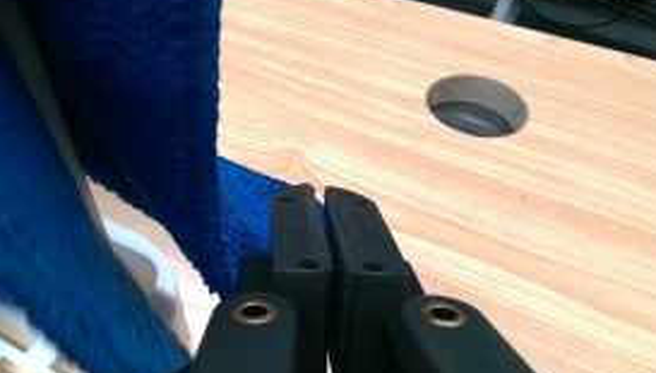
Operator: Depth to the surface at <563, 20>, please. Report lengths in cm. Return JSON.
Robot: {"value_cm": 159.8}
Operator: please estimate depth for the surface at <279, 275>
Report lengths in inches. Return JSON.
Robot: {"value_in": 3.1}
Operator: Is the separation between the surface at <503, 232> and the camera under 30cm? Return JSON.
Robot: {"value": true}
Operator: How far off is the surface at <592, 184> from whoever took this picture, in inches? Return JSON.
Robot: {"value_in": 9.5}
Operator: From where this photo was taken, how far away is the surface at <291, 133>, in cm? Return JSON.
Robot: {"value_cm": 24.9}
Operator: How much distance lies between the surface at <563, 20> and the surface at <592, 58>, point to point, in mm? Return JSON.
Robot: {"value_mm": 1450}
